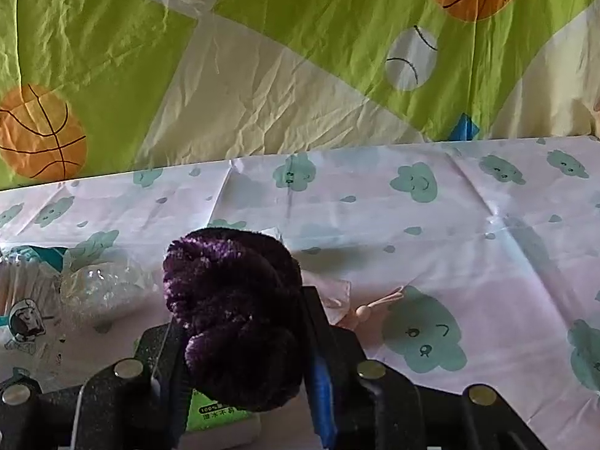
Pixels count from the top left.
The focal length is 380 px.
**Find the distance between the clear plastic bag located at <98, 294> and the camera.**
~0.250 m

